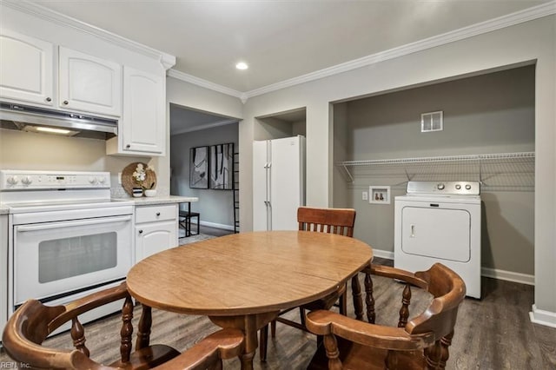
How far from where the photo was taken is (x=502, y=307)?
2.47 meters

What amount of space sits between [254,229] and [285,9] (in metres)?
2.88

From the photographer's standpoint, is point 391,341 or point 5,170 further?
point 5,170

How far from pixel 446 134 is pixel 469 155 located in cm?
37

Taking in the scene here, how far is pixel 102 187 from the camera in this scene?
2703mm

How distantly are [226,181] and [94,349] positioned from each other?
14.4 ft

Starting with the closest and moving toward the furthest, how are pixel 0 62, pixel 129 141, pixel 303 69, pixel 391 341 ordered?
pixel 391 341
pixel 0 62
pixel 129 141
pixel 303 69

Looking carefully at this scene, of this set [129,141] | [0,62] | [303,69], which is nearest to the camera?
[0,62]

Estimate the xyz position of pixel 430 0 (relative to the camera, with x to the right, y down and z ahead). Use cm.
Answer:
(113, -137, 208)

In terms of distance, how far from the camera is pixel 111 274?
2348 mm

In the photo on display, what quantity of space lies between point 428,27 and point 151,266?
2.85 metres

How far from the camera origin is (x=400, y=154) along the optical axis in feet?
12.4

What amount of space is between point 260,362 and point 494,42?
3144 millimetres

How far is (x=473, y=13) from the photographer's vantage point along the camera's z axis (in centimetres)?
226

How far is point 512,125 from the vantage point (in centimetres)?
303

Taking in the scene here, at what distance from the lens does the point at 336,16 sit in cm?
229

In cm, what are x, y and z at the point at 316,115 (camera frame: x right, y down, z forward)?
(49, -89, 355)

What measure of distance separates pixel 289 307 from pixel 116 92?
2.61 m

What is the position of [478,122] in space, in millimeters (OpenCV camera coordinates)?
(2304, -715, 3219)

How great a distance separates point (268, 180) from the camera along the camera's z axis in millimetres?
3949

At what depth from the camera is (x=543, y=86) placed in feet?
7.23

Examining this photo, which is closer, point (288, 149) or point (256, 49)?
point (256, 49)

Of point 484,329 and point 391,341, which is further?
point 484,329
